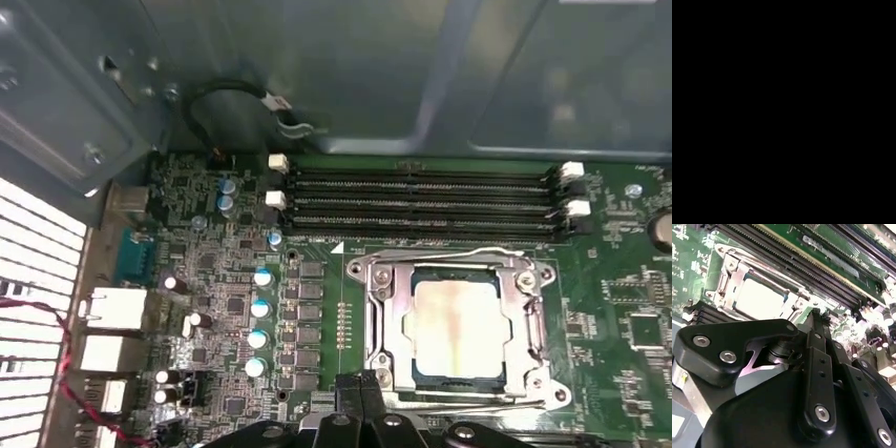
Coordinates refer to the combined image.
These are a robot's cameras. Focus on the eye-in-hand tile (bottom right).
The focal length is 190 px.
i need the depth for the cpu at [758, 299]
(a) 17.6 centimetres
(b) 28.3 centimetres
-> a
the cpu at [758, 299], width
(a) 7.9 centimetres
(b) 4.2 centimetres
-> b
